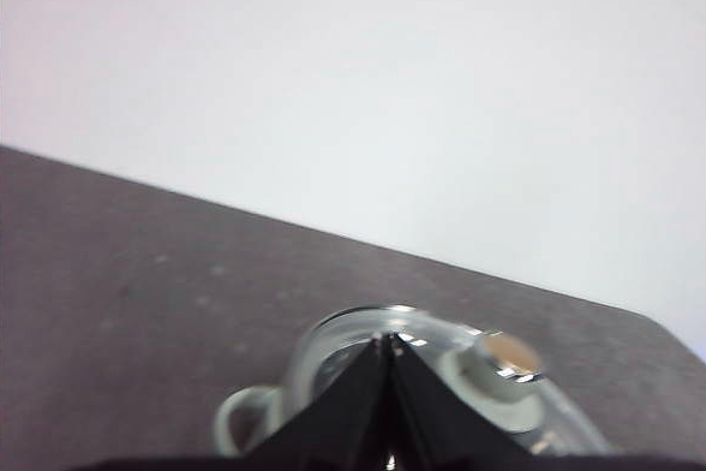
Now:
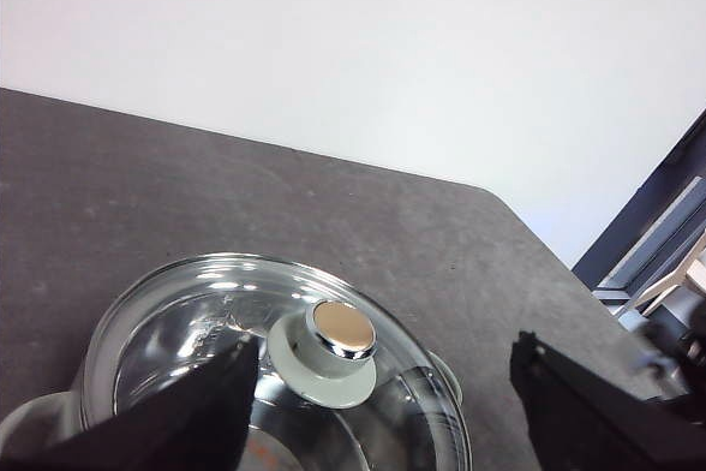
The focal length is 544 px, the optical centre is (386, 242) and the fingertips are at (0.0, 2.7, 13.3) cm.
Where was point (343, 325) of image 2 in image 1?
[510, 354]
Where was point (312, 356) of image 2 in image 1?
[482, 376]
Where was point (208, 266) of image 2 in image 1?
[383, 317]
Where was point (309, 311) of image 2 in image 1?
[477, 340]
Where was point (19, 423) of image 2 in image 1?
[236, 407]
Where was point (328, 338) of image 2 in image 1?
[496, 362]
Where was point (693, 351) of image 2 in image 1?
out of view
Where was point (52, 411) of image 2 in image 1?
[260, 402]
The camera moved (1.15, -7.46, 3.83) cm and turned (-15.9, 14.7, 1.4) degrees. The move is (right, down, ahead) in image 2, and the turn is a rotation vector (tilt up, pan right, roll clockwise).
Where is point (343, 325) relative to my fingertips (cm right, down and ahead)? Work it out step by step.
Match in image 1: (510, 354)
Lens distortion: small
Corrected for the turn = (510, 354) rotated by (15.9, -14.7, -1.4) degrees = (367, 199)
Disparity in y = 199 - 325 = -126 px
Pixels from centre = 199 - 242 = -43 px
Depth = (focal length * move down - pixels from centre * move ahead) / disparity = (544 * (-7.46) - (-43) * 3.83) / (-126) = (-4058.24 - (-164.69)) / (-126) = -3893.55 / (-126) = 30.9 cm
Right of the camera = (x - centre x) * depth / focal length = (343 - 386) * 30.9 / 544 = -2.4 cm
Down from the camera = (y - centre y) * depth / focal length = (325 - 242) * 30.9 / 544 = 4.7 cm
Offset = (right, down, depth) - fingertips = (-2.4, 4.7, 30.9) - (0.0, 2.7, 13.3) = (-2.4, 2.0, 17.6) cm
Would closing now pinch that exact spot? no
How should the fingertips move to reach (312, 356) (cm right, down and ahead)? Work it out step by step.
Match in image 1: (482, 376)
Lens distortion: small
Corrected for the turn = (482, 376) rotated by (15.9, -14.7, -1.4) degrees = (341, 220)
Disparity in y = 220 - 356 = -136 px
Pixels from centre = 220 - 242 = -22 px
Depth = (focal length * move down - pixels from centre * move ahead) / disparity = (544 * (-7.46) - (-22) * 3.83) / (-136) = (-4058.24 - (-84.26)) / (-136) = -3973.98 / (-136) = 29.2 cm
Right of the camera = (x - centre x) * depth / focal length = (312 - 386) * 29.2 / 544 = -4.0 cm
Down from the camera = (y - centre y) * depth / focal length = (356 - 242) * 29.2 / 544 = 6.1 cm
Offset = (right, down, depth) - fingertips = (-4.0, 6.1, 29.2) - (0.0, 2.7, 13.3) = (-4.0, 3.4, 15.9) cm
Would closing now pinch that exact spot? no
